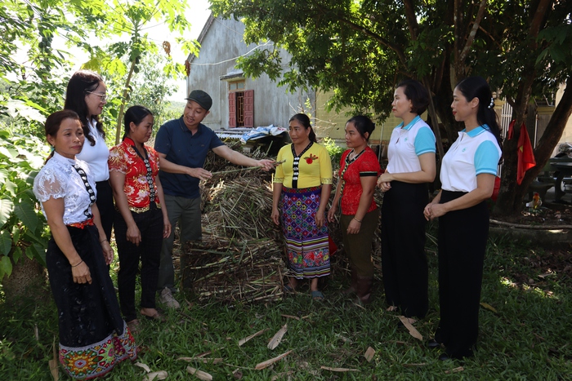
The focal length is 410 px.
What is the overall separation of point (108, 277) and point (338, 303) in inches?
83.3

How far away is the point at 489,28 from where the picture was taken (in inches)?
245

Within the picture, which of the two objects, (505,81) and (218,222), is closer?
(218,222)

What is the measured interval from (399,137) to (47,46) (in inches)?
184

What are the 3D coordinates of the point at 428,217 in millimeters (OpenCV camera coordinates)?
(1011, 191, 2875)

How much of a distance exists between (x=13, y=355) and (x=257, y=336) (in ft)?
5.91

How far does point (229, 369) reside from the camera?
2.84m

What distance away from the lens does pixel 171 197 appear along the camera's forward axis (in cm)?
380

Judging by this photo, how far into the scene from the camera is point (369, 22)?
7387 millimetres

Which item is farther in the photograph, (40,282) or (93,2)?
(93,2)

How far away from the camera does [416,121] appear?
127 inches

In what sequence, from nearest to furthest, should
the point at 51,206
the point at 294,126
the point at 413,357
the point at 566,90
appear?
1. the point at 51,206
2. the point at 413,357
3. the point at 294,126
4. the point at 566,90

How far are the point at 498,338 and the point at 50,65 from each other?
5735mm

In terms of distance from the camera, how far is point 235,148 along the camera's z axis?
5.62 meters

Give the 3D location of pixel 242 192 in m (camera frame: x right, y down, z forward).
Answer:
(-0.49, 0.03, 4.54)

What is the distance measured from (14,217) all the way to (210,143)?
5.79ft

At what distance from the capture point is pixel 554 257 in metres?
5.29

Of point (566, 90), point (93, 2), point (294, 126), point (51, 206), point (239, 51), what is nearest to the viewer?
point (51, 206)

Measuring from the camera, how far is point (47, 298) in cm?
379

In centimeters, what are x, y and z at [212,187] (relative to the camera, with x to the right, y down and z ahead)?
(-91, -4, 497)

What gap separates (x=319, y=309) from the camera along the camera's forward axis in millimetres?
3738

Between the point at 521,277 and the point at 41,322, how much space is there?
4.97 metres

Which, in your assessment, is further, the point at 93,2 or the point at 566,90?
the point at 566,90
